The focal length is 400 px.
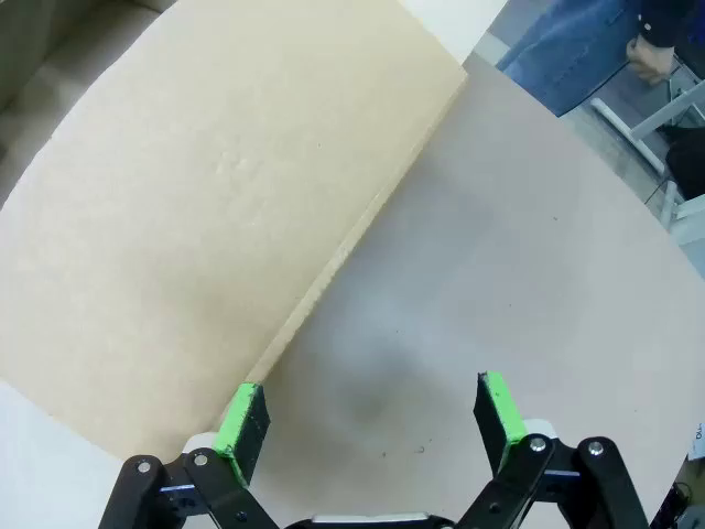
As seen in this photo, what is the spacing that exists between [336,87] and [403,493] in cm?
25.0

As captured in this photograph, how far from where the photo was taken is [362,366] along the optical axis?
25.7cm

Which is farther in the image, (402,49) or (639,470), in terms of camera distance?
(639,470)

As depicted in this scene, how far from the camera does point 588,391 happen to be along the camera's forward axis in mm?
276

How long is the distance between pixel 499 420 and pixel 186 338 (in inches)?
4.36

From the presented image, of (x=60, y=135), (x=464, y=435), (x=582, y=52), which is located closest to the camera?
(x=60, y=135)

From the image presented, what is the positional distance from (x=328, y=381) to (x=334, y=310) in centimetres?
4.7

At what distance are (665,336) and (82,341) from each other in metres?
0.436

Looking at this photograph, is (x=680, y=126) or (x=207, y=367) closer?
(x=207, y=367)

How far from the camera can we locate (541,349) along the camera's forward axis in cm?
27.6

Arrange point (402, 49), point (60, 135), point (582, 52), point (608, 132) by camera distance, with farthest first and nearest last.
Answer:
point (608, 132) > point (582, 52) > point (402, 49) > point (60, 135)

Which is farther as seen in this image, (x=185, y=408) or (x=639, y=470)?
(x=639, y=470)

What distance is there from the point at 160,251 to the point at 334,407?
16.4 centimetres

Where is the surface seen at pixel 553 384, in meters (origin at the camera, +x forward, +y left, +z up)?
(0.273, -0.154, -0.085)

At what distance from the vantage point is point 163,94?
0.123 metres

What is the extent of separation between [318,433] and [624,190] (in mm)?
342

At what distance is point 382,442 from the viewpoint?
251 mm

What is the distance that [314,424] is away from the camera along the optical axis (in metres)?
0.247

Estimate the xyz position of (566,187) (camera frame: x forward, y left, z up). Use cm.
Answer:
(30.2, -18.2, 7.3)

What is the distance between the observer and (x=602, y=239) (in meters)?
0.300

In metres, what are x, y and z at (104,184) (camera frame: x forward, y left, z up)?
(0.117, 0.086, 0.031)

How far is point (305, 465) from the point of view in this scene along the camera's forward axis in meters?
0.242

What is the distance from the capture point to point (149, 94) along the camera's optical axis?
0.121 metres
